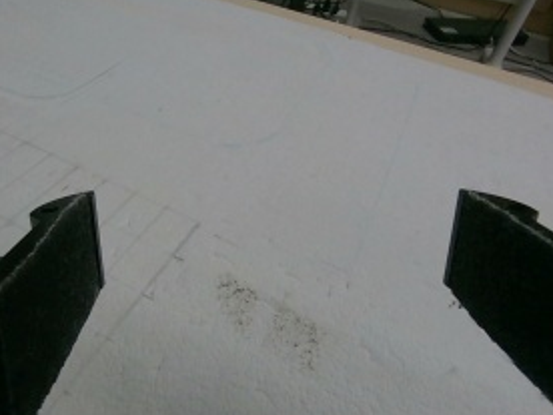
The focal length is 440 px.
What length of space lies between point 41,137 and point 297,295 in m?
0.172

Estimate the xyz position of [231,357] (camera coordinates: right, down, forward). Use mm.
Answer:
(-18, 58, 169)

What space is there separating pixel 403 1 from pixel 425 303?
255.5 centimetres

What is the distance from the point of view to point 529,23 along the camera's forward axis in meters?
2.232

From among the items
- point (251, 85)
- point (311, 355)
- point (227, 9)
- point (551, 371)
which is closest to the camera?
point (551, 371)

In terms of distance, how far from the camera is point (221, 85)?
0.305m

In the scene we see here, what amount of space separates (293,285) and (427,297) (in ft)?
0.200

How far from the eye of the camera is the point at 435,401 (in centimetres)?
17.2

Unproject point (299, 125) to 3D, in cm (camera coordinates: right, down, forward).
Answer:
(1.4, -5.3, 28.5)

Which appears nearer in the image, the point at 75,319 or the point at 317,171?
the point at 75,319

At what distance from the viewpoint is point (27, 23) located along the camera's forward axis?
1.089ft

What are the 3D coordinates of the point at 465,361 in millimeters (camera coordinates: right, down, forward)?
(75, 62, 186)

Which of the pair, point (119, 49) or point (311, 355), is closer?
point (311, 355)

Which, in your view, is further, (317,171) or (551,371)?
(317,171)

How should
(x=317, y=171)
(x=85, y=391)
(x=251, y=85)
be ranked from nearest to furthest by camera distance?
(x=85, y=391), (x=317, y=171), (x=251, y=85)

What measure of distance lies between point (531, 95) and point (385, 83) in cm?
11.7

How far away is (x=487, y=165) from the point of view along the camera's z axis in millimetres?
285

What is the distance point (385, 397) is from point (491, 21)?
7.956 feet

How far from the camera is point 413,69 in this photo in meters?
0.364

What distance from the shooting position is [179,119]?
10.65 inches

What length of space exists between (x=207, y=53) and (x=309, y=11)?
1.923m

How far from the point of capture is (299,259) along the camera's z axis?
208 millimetres

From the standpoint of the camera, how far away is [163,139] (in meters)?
0.254
